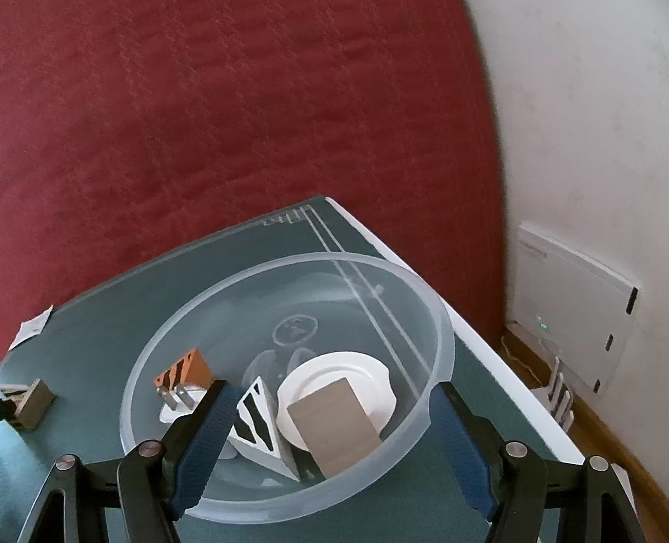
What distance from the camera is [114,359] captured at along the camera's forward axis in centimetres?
27.7

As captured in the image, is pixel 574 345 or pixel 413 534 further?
pixel 574 345

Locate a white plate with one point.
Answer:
(346, 370)

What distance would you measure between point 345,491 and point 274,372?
12.0cm

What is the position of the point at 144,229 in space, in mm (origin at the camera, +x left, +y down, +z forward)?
(378, -92, 551)

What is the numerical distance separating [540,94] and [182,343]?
78.8 centimetres

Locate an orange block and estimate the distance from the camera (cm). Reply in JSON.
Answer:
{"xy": [184, 370], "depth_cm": 18.5}

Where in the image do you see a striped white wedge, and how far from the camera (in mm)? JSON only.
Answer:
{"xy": [256, 417], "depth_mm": 144}

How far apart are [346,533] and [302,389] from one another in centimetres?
8.3

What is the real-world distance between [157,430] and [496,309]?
3.209 ft

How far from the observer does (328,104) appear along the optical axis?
0.56m

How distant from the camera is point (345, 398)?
0.12 meters

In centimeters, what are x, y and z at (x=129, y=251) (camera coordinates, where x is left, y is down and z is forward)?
(42.0, -5.0, 55.3)

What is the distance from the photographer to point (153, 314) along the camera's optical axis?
0.34 meters

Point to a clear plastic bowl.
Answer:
(438, 312)

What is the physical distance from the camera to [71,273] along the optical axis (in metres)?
0.52

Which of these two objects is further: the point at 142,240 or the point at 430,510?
the point at 142,240

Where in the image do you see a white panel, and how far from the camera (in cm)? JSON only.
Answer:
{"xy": [571, 296], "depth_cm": 62.3}

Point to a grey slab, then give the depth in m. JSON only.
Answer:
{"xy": [335, 424], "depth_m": 0.118}

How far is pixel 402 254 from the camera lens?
2.399ft

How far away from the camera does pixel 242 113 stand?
0.53 meters

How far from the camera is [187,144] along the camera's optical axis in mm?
520
